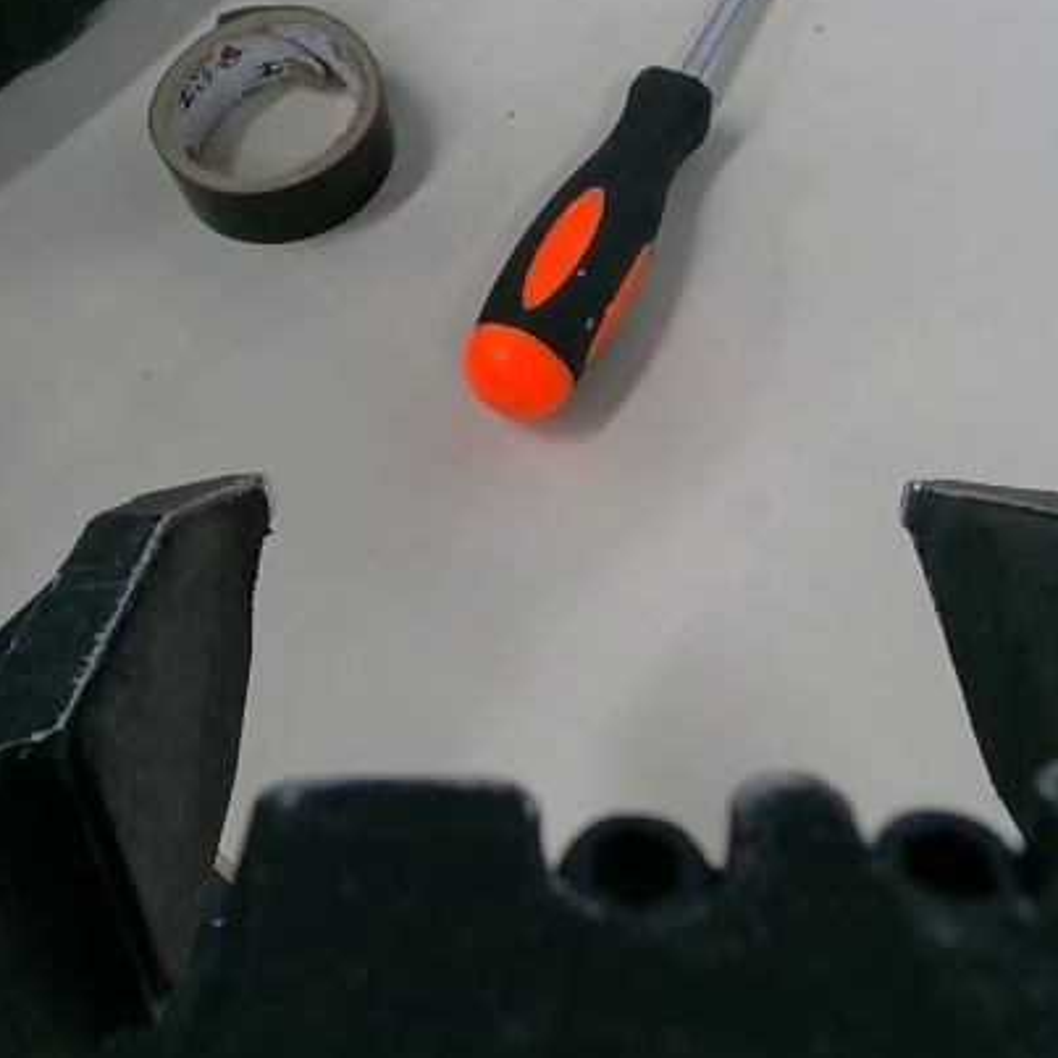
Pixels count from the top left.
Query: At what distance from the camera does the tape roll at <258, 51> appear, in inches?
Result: ~9.3 in
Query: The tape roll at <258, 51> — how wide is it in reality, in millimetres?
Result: ~49 mm
